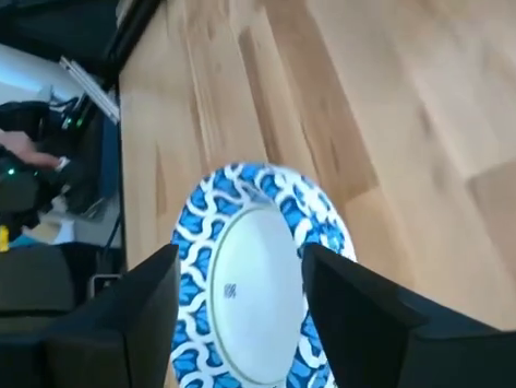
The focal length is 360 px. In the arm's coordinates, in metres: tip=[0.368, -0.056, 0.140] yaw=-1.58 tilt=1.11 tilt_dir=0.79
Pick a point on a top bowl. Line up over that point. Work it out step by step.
Top bowl: at (240, 286)
Where the gripper would land: (456, 280)
Gap right in the picture ≈ -0.146 m
Gap up in the picture ≈ 0.004 m
Picture right, in the arm's axes = (cos(yaw), sin(yaw)) = (cos(-1.58), sin(-1.58)) = (-0.009, -1.000)
Picture up, in the arm's axes = (-sin(yaw), cos(yaw)) = (1.000, -0.009)
Move = gap right × picture right + gap up × picture up = -0.146 × (-0.009, -1.000) + 0.004 × (1.000, -0.009) = (0.005, 0.146) m
New position = tip + move = (0.368, -0.056) + (0.005, 0.146) = (0.373, 0.090) m
Distance to move = √(0.005² + 0.146²) = 0.146 m
Already lined up (within 0.02 m)? 0.146 ≥ 0.02, so no
